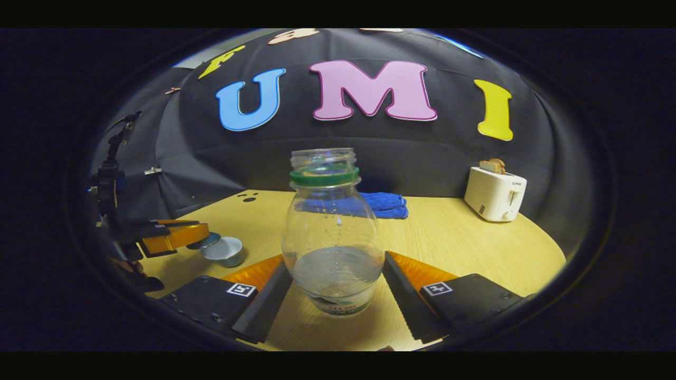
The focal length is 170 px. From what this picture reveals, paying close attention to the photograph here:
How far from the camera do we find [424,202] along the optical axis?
0.548 meters

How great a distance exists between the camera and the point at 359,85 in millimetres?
447

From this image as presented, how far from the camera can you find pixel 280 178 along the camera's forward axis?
0.701 metres

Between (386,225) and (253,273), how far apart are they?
14.74 inches

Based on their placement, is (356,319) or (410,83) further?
(410,83)

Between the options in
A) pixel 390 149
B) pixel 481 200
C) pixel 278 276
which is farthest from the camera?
pixel 390 149

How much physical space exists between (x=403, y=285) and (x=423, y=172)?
57.7cm

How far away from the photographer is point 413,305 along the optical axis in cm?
7.3

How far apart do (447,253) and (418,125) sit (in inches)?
18.21

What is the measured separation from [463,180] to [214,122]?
3.614 ft

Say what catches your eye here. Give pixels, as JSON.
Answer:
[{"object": "lid", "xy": [205, 241]}, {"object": "white toaster", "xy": [494, 196]}, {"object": "clear water bottle", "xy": [334, 238]}, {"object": "open pale teacup", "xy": [226, 251]}]

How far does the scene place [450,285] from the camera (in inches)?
2.88

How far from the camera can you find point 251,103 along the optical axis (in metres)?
0.536

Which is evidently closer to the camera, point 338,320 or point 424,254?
point 338,320

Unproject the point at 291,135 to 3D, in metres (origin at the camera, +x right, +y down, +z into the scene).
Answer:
(-0.157, -0.305, 0.593)

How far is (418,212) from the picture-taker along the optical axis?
1.572 feet

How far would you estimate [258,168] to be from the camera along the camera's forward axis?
2.276 ft

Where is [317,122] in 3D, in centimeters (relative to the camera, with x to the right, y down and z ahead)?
(-5.8, -33.8, 55.0)
